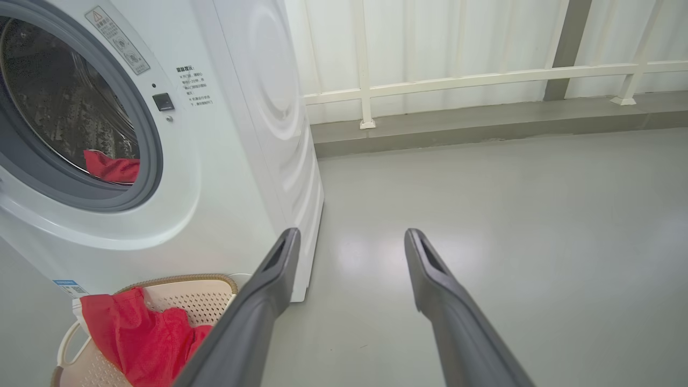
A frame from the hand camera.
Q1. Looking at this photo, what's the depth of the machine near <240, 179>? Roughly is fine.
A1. The machine near <240, 179> sits about 385 millimeters away.

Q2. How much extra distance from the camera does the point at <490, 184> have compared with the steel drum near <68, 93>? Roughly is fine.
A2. It's 306 millimeters farther away.

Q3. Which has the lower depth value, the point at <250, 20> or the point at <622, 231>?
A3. Going with the point at <250, 20>.

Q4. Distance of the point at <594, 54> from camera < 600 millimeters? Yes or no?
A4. No

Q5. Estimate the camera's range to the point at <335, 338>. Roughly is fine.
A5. Depth: 514 millimeters.

